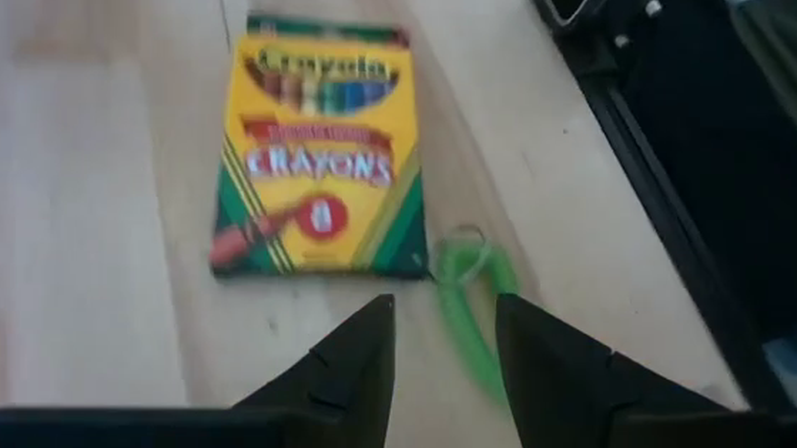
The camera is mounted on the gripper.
Sideways move to line up with the crayon box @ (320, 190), please. Round it. -> Maybe 4 cm left.
Project the fingertip-to-crayon box vector onto the approach axis: how long is it? Round it. -> It's 6 cm.
